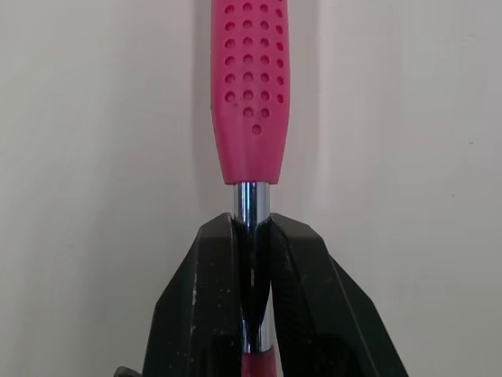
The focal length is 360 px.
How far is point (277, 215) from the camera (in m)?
0.094
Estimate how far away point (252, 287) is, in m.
0.089
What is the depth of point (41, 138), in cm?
12.7
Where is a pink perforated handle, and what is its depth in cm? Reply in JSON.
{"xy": [250, 41], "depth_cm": 9.6}
